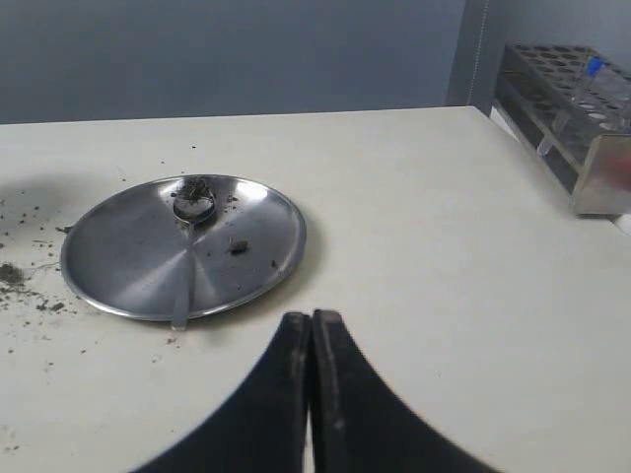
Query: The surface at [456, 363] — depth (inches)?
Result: Approximately 13.2 in.
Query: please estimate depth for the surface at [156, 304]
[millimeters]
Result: Approximately 368 mm.
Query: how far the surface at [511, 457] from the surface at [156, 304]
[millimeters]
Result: Approximately 258 mm.
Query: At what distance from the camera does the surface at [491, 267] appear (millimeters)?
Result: Approximately 419 mm.
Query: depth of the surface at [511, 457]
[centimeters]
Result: Approximately 28.1 cm.
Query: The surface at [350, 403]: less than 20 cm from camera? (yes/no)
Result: Yes.
